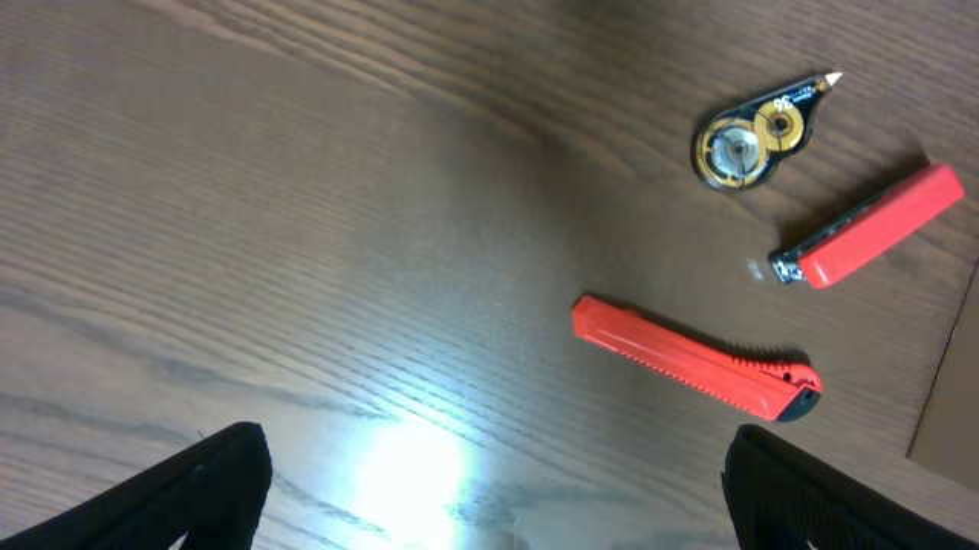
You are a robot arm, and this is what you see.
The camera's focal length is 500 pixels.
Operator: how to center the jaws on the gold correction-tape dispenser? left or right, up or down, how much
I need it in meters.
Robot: 0.152 m to the right, then 0.022 m up
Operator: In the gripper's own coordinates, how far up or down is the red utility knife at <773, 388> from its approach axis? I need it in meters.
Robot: 0.109 m down
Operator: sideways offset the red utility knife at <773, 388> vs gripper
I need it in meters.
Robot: 0.160 m to the right
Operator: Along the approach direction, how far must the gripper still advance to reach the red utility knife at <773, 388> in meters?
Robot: Approx. 0.154 m
